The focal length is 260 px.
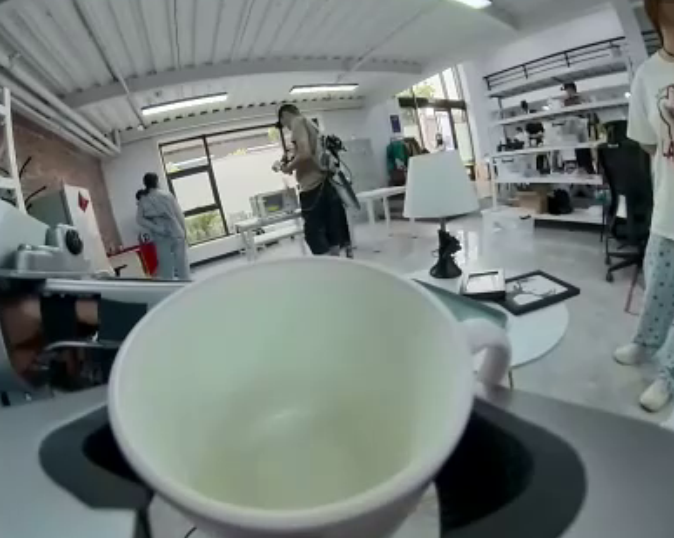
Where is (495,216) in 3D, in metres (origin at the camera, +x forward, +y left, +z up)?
(3.207, -2.062, 0.638)

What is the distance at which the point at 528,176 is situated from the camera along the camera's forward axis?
3.084m

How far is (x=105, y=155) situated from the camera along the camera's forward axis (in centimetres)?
325.5

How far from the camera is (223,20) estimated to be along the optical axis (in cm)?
177.8

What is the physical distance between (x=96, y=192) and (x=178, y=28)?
2.972m

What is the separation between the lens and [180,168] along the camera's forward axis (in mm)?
4098

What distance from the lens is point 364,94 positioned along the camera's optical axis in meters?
4.785

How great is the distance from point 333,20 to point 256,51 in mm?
1022

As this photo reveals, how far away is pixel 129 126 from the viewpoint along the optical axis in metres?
3.266

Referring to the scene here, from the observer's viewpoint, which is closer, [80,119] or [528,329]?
[528,329]

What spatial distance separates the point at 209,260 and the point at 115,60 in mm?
3516

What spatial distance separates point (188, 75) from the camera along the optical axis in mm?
2412

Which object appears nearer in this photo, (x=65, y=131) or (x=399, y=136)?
(x=65, y=131)

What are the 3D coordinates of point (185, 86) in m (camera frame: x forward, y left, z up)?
(2.725, 1.997, 2.526)

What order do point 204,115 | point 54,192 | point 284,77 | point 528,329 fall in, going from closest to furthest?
point 528,329
point 54,192
point 284,77
point 204,115

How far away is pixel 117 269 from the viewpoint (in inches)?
96.79

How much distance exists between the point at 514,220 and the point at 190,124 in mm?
5320
